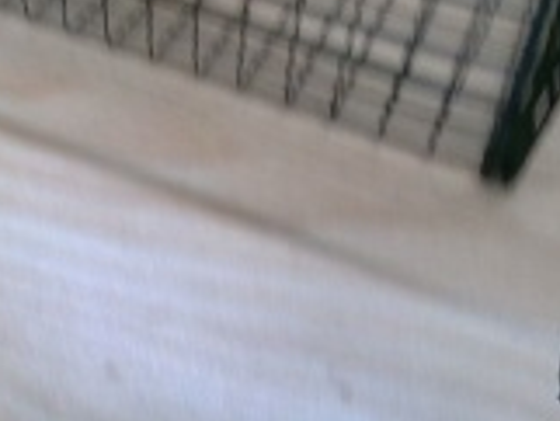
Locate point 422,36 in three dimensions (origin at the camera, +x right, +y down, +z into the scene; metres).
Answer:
(0.041, -0.051, 0.228)

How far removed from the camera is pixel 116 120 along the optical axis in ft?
0.65

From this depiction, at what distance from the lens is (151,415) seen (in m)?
0.15

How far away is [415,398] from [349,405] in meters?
0.01

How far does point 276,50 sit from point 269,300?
8.3 cm

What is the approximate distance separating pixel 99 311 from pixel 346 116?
0.09 metres

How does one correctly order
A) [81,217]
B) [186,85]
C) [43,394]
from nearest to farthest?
1. [43,394]
2. [81,217]
3. [186,85]

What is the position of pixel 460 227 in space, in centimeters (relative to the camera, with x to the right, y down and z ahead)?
(4.2, 0.4, 18.7)

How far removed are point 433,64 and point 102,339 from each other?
0.12 m

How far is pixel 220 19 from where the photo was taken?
225 mm

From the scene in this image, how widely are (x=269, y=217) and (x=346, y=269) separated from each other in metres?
0.02

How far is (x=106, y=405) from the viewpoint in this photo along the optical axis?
0.15 m

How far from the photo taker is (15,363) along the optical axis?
15.2 centimetres

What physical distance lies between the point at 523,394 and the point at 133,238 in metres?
0.09

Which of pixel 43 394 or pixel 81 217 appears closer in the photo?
pixel 43 394

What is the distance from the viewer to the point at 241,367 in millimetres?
158

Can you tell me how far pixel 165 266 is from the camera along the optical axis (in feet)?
0.56

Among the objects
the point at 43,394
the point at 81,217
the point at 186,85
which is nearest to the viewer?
the point at 43,394

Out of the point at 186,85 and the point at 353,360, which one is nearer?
the point at 353,360

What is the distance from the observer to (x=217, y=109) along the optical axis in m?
0.20

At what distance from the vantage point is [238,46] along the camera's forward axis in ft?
0.72

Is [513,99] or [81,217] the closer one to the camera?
[81,217]

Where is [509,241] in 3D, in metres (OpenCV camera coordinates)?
(0.054, 0.008, 0.187)
